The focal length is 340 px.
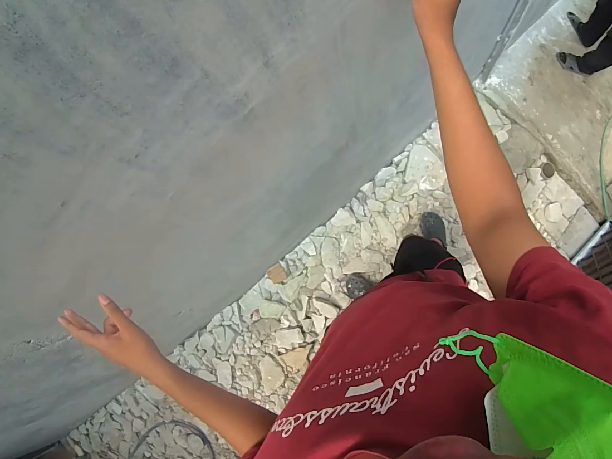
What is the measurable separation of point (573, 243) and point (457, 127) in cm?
158.6

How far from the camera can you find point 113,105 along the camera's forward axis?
0.270 metres

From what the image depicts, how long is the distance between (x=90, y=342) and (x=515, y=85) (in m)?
1.912

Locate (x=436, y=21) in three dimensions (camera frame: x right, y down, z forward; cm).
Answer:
(16.6, -26.0, 35.3)

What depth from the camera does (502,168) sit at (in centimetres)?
38.8

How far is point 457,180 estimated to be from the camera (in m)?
0.416

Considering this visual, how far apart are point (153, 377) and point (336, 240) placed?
1226 mm

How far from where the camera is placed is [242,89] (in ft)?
1.292

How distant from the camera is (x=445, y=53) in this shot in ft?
1.219

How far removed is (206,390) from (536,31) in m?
2.289

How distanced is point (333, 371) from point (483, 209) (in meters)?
0.268

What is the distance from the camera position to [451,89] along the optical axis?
15.17 inches

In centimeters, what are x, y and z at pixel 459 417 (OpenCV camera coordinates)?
(10.6, 13.7, 19.9)

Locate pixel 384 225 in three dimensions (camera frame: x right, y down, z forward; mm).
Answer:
(365, -13, 1569)

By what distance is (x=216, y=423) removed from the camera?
16.84 inches

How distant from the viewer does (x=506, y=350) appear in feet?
0.607

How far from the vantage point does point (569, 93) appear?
53.00 inches

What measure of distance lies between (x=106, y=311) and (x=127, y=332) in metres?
0.043
